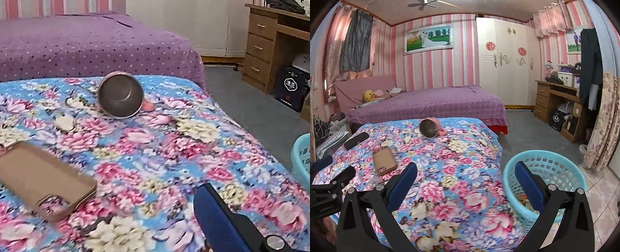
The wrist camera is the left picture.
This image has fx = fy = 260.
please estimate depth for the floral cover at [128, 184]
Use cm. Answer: 30.5 cm
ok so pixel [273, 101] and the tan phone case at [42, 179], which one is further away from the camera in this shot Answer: pixel [273, 101]
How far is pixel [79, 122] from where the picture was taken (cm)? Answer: 41.8 cm
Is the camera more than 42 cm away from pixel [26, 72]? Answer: yes
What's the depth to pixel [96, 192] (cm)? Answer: 28.5 cm
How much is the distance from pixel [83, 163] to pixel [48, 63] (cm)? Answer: 83.0 cm
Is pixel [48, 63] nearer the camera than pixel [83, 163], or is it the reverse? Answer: pixel [83, 163]
